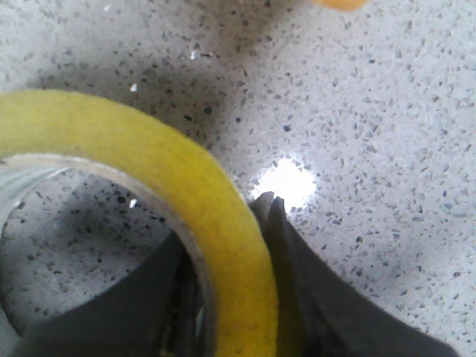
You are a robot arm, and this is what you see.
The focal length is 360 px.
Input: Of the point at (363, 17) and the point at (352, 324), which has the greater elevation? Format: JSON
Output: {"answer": "point at (352, 324)"}
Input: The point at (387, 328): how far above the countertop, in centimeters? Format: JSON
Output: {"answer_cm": 6.8}
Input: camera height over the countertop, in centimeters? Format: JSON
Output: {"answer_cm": 13.3}
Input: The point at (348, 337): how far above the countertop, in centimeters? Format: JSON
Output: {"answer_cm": 7.3}
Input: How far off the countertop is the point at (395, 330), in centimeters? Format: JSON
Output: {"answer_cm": 6.9}
